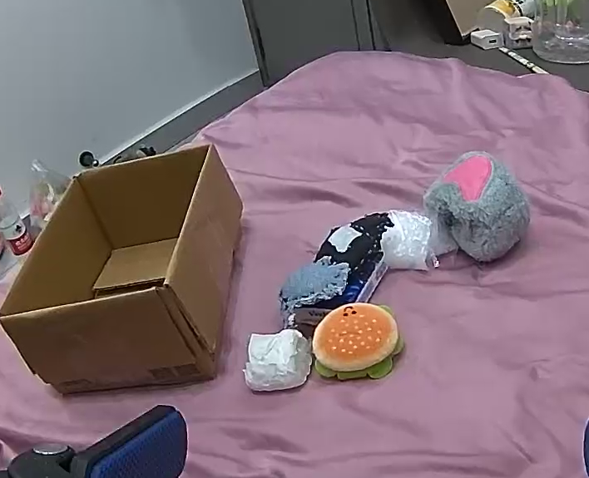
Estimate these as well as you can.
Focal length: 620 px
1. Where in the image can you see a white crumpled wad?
x=276, y=360
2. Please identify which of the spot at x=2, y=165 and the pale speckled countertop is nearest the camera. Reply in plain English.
There isn't a pale speckled countertop in this view.
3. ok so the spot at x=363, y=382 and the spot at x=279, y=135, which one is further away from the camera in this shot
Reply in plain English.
Of the spot at x=363, y=382 and the spot at x=279, y=135, the more remote from the camera is the spot at x=279, y=135.
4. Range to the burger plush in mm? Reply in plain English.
Along the camera's viewing axis, the burger plush is 403 millimetres out.
